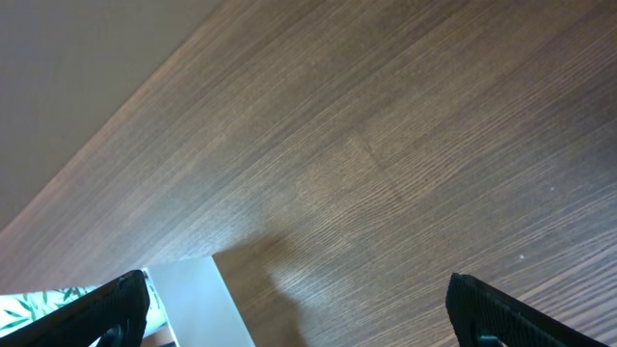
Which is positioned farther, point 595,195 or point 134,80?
point 134,80

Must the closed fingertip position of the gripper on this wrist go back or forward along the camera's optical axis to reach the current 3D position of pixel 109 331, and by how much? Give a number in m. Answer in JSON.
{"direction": "back", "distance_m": 0.018}

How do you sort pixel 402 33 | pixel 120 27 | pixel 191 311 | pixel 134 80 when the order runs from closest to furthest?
pixel 191 311 < pixel 402 33 < pixel 120 27 < pixel 134 80

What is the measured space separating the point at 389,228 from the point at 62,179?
1.801ft

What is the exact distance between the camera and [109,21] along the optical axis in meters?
0.39

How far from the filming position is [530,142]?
0.964 ft

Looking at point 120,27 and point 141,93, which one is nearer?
point 120,27

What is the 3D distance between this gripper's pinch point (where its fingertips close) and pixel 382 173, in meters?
0.26

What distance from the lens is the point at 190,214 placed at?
425 millimetres

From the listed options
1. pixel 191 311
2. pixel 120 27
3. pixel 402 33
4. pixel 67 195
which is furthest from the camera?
pixel 67 195

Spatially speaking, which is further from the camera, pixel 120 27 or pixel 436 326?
pixel 120 27

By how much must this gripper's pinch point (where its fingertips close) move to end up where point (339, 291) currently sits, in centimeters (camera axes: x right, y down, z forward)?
(3.7, 9.5, 24.4)

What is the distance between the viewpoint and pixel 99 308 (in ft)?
0.23

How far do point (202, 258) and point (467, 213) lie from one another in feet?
1.00

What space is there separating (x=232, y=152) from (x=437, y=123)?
0.25 metres

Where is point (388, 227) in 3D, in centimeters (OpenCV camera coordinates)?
(8.7, 5.9, 33.0)

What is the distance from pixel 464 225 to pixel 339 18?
0.910 ft

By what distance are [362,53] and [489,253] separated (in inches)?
9.96

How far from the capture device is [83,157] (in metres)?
0.52

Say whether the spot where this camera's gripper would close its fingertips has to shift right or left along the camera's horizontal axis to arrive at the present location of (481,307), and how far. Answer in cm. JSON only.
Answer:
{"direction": "right", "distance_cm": 4.5}

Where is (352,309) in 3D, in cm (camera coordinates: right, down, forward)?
(5.0, 14.6, 33.2)

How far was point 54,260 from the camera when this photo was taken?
0.51m

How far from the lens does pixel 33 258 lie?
0.53 metres

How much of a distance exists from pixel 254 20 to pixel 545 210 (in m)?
0.41

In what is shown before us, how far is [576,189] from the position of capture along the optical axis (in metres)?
0.28

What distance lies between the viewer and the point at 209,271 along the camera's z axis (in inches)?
15.04

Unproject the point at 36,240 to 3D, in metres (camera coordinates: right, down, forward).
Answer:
(-0.467, 0.118, 0.537)
